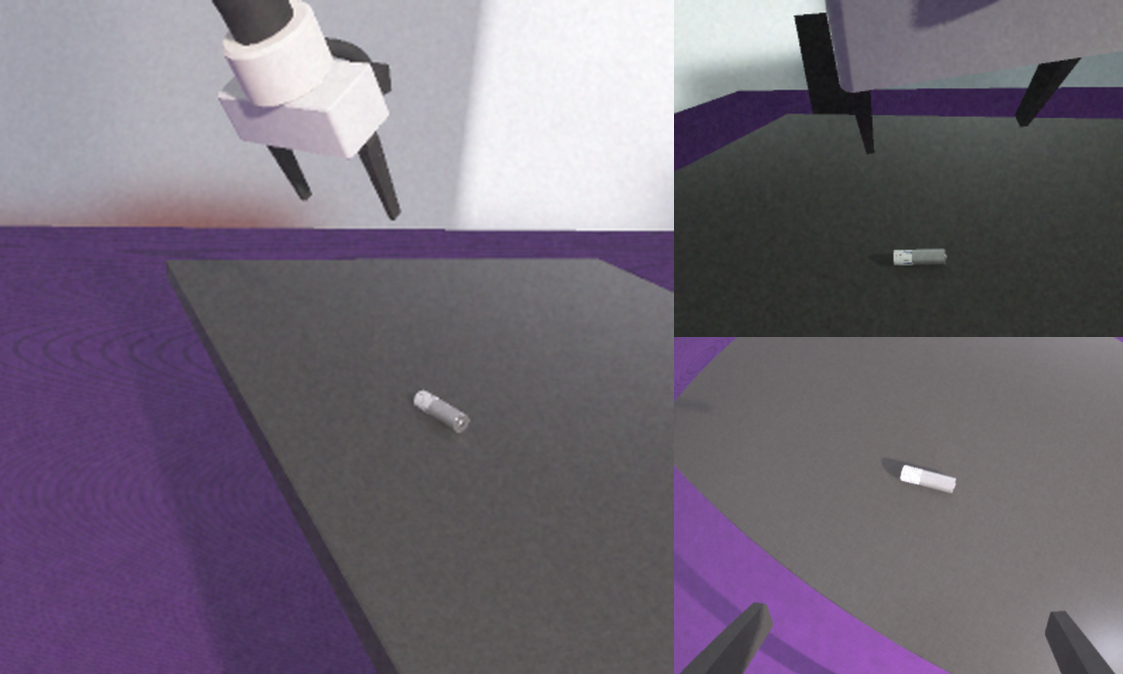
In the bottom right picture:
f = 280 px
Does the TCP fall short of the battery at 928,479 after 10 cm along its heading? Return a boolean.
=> true
